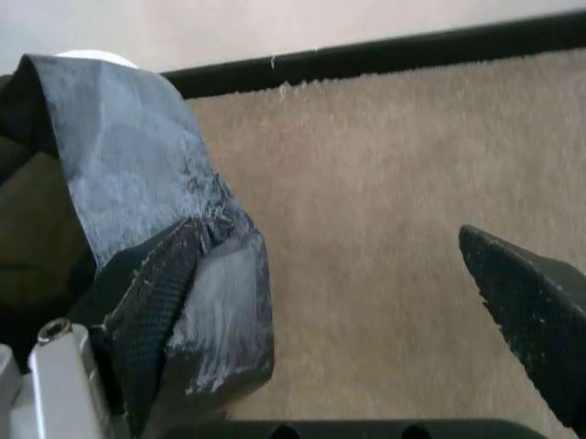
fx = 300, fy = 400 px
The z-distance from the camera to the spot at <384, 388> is 37 cm.
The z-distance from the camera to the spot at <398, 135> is 49 cm.
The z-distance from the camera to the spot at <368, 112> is 52 cm.
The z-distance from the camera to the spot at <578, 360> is 7 cm.
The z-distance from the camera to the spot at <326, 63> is 53 cm.
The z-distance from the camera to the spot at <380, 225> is 45 cm.
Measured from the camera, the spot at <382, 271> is 42 cm away.
